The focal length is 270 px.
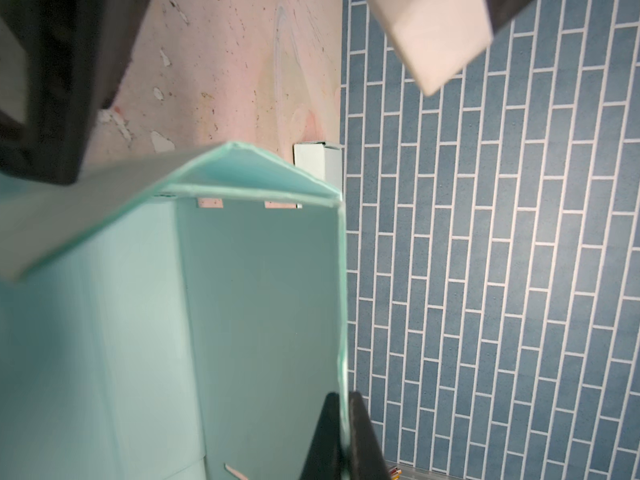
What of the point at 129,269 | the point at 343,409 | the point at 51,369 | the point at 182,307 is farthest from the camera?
the point at 182,307

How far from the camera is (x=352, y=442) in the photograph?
0.069 metres

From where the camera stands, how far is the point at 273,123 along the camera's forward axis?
329mm

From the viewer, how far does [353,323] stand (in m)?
0.687

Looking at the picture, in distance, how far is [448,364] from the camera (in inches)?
24.38

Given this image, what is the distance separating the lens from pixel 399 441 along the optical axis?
677mm

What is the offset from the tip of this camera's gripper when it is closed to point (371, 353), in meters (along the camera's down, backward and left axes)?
(0.219, -0.587, -0.128)

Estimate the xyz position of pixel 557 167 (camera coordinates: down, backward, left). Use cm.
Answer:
(-13.6, -51.3, -47.6)

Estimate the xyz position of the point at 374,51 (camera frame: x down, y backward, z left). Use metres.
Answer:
(-0.392, -0.611, -0.124)

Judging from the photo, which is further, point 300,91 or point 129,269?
point 300,91

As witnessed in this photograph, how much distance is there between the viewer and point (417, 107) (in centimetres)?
59.0

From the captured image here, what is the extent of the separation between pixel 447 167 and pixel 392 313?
34.2 centimetres

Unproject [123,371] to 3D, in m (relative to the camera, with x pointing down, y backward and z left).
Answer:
(0.066, -0.150, 0.104)

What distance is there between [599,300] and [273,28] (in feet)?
2.404

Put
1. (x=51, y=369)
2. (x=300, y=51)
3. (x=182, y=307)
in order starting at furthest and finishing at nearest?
1. (x=300, y=51)
2. (x=182, y=307)
3. (x=51, y=369)

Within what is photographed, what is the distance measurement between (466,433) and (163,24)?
85.4cm

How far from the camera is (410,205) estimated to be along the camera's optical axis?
61.3cm

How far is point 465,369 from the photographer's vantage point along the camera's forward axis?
60.8 cm

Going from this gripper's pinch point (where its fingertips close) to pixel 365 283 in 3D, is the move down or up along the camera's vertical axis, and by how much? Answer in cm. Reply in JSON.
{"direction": "down", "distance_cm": 5.0}

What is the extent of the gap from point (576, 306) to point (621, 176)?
0.252m

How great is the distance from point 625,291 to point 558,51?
18.20 inches

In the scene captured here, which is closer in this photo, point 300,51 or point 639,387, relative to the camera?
point 300,51

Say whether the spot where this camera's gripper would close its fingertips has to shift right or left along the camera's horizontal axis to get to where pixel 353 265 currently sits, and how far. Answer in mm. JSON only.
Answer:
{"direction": "right", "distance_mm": 81}

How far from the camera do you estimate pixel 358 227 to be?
65.9 cm

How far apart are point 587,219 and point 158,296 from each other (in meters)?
0.717

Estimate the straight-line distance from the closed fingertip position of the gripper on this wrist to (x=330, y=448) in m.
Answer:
0.026

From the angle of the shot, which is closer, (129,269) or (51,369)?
(51,369)
